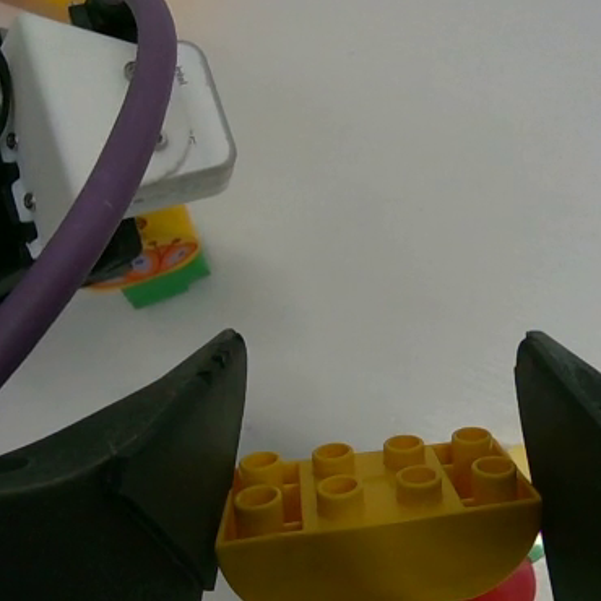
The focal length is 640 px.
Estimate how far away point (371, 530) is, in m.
0.11
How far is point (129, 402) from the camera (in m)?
0.10
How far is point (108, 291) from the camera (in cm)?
37.4
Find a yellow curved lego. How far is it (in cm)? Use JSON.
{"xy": [406, 527], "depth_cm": 11.4}
